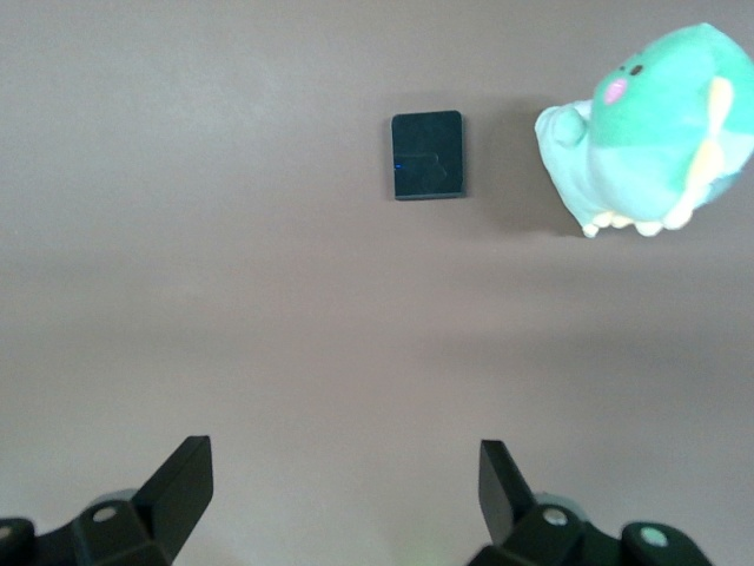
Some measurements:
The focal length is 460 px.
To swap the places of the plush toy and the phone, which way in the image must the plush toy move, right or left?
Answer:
left
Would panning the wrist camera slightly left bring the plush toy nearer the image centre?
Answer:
no
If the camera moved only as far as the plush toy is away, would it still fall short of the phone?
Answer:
yes
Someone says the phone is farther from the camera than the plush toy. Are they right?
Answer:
yes
